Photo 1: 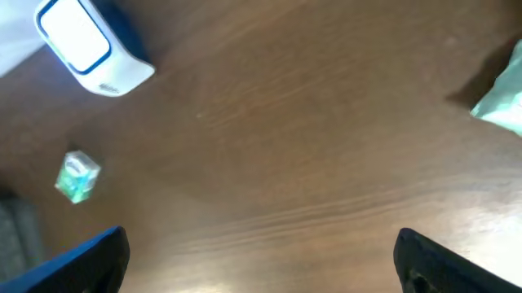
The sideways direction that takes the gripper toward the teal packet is left.
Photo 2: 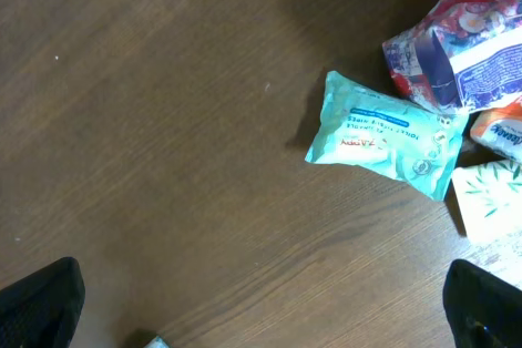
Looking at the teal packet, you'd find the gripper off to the left in this shot.
